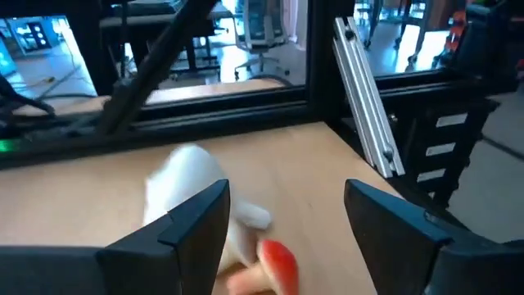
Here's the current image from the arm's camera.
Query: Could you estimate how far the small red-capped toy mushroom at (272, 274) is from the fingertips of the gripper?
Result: roughly 1.7 inches
